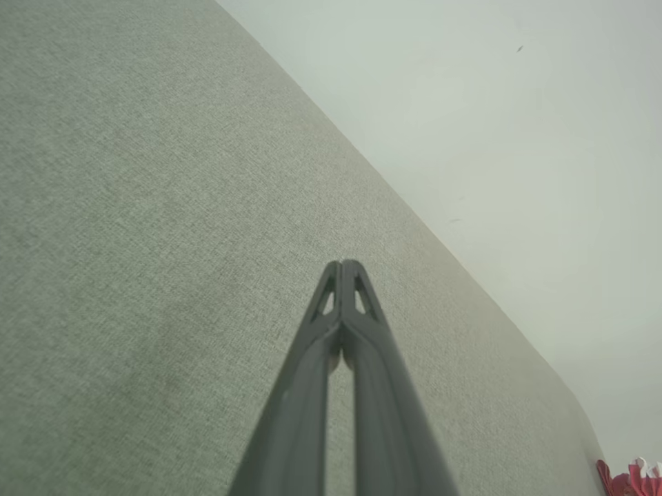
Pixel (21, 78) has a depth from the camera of 6.6 in.
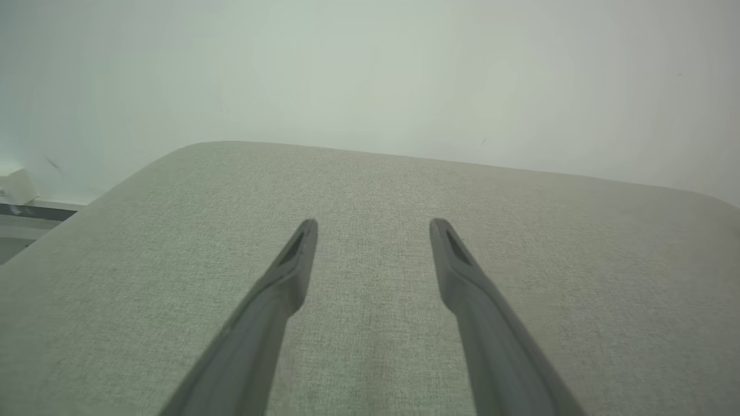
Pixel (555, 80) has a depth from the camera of 22.2 in.
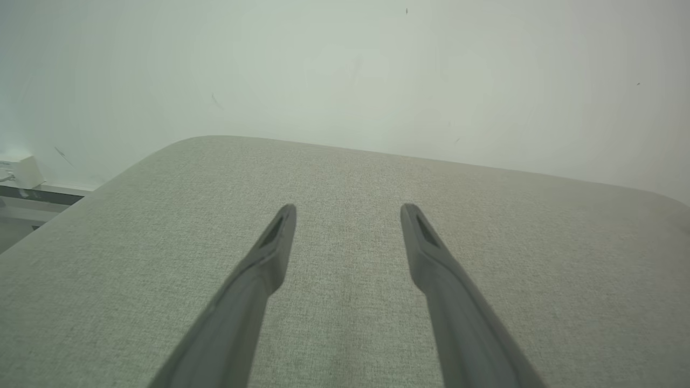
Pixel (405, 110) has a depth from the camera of 24.2 in.
